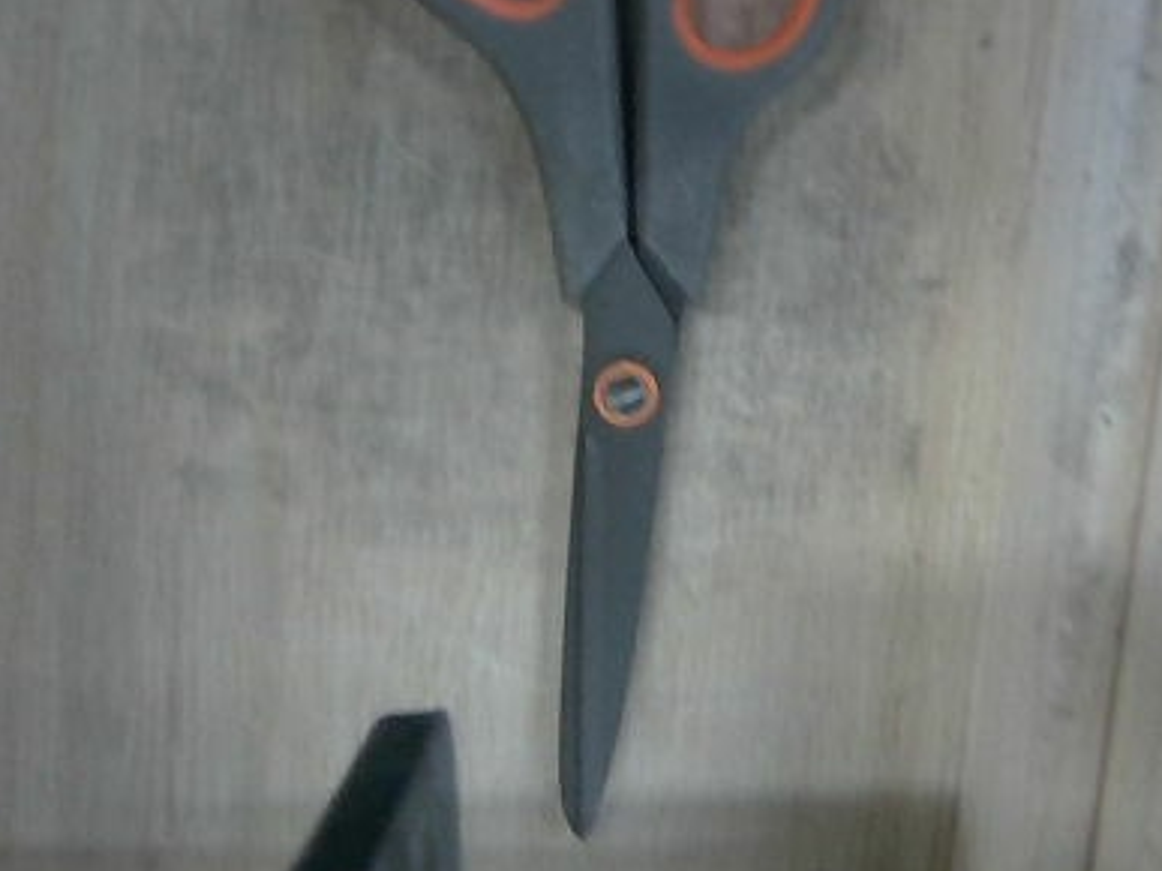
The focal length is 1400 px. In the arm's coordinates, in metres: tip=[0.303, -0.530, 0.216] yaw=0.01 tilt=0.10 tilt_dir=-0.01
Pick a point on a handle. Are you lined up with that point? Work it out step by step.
Handle: at (550, 37)
Spot straight below the gripper: (802, 548)
Gap right in the picture ≈ -0.036 m
Gap up in the picture ≈ 0.082 m
Picture right, in the arm's axes = (cos(yaw), sin(yaw)) = (cos(0.01), sin(0.01)) = (1.000, 0.010)
Picture up, in the arm's axes = (-sin(yaw), cos(yaw)) = (-0.010, 1.000)
Move = gap right × picture right + gap up × picture up = -0.036 × (1.000, 0.010) + 0.082 × (-0.010, 1.000) = (-0.037, 0.082) m
Target = tip + move = (0.303, -0.530) + (-0.037, 0.082) = (0.266, -0.448) m
Length of the move = √((-0.037)² + 0.082²) = 0.090 m
Lined up (within 0.02 m)? 0.090 ≥ 0.02, so no
